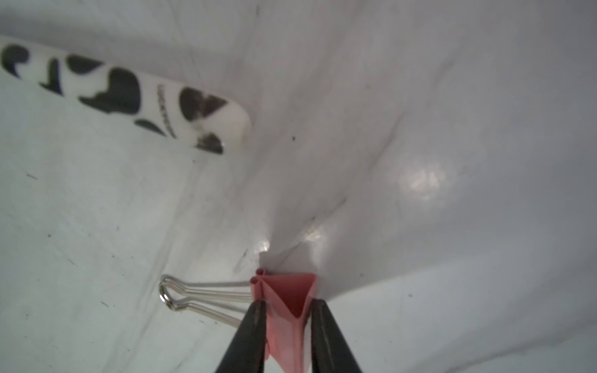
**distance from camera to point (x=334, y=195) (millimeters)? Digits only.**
73

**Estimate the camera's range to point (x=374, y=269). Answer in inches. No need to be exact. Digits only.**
3

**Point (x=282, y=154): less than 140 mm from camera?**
yes

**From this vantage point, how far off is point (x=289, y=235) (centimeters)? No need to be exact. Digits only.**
8

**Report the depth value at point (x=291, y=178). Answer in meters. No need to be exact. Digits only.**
0.07

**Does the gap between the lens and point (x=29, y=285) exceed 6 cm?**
yes

